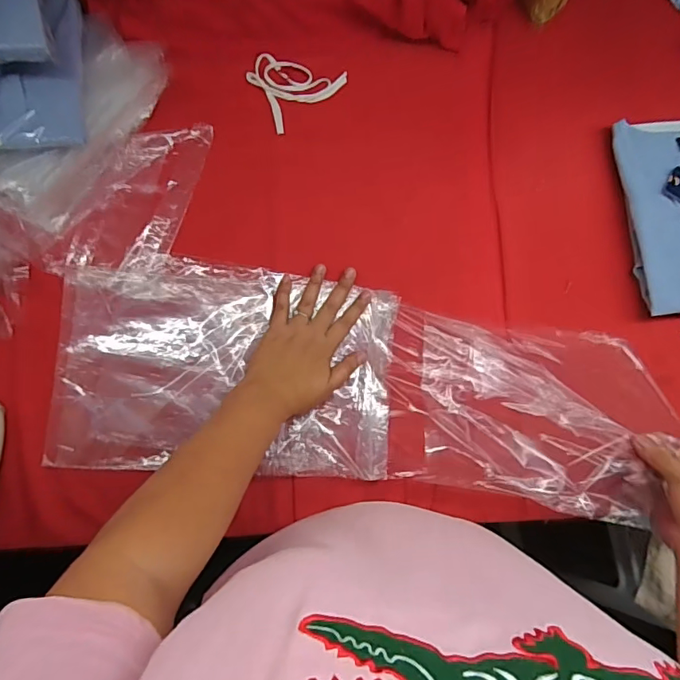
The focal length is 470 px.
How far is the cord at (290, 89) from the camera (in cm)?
61.6
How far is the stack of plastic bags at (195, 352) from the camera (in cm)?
55.7
